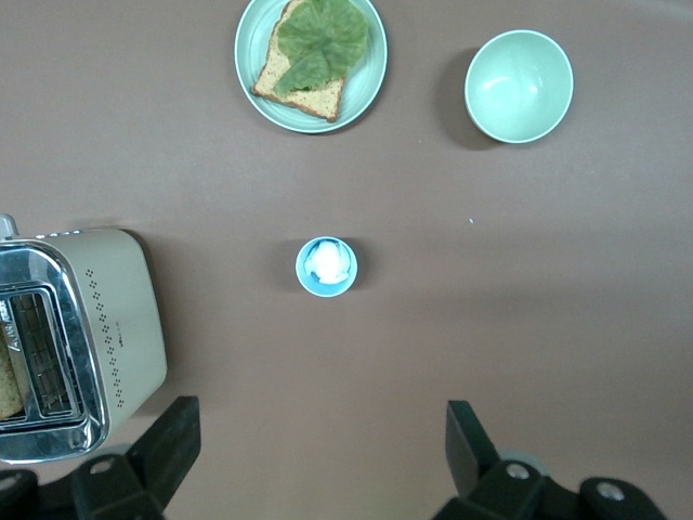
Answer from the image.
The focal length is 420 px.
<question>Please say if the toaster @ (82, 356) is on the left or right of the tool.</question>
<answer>Left.</answer>
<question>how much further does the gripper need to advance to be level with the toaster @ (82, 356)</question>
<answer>0.288 meters.</answer>
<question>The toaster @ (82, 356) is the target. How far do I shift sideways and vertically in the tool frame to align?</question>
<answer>Left 0.284 meters, down 0.065 meters.</answer>
